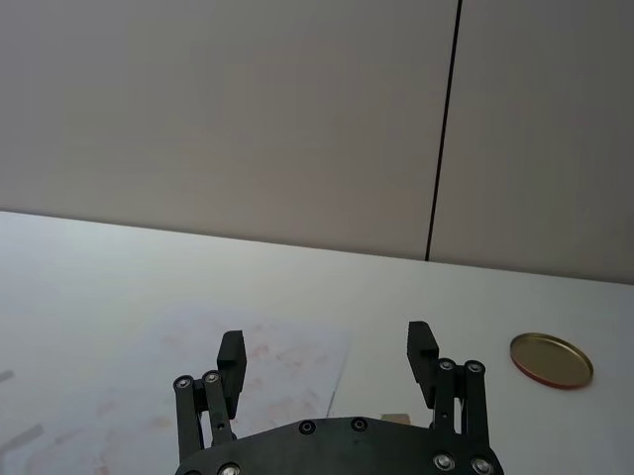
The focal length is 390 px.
Prompt: What's the camera depth reading for the surface at (103, 301)? Report lengths in cm.
Response: 43.6

Prompt: Is the surface at (34, 418) in excess of 20 cm from the lens? Return a boolean.
Response: true

Prompt: distance from camera to the surface at (212, 384)? Report lengths in cm.
Response: 14.6

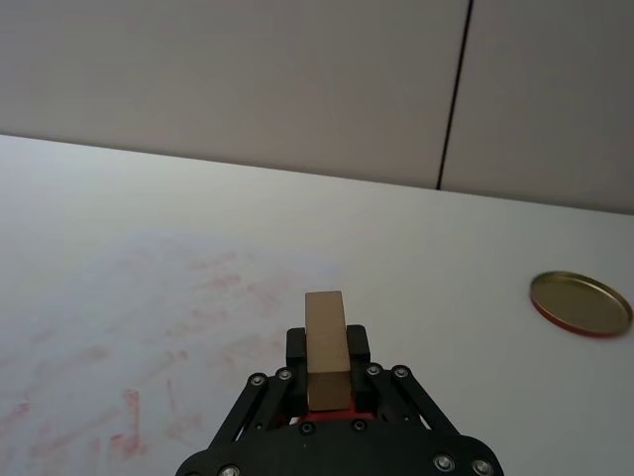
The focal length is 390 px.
Prompt: What's the camera depth reading for the surface at (359, 252)? Report lengths in cm.
Response: 34.5

Prompt: Is the surface at (544, 426) in excess of 10 cm from the lens? Return a boolean.
Response: true

Prompt: distance from camera to the surface at (332, 23)? Report lengths in cm.
Response: 38.2

